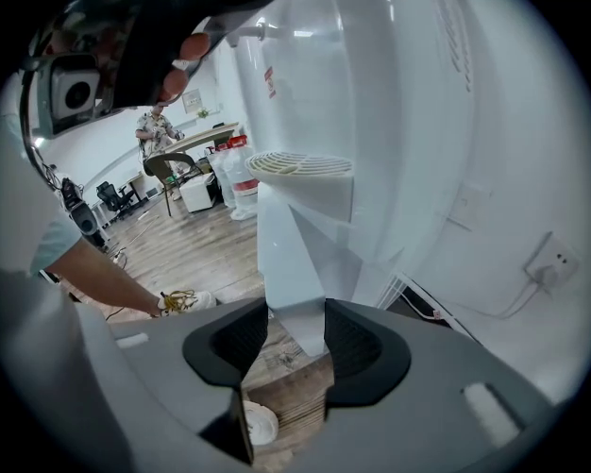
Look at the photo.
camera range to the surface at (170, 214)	1326 millimetres
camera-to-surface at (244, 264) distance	623 millimetres
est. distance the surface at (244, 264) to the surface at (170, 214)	1457 millimetres
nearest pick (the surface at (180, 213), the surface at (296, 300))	the surface at (296, 300)
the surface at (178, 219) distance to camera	1183 millimetres
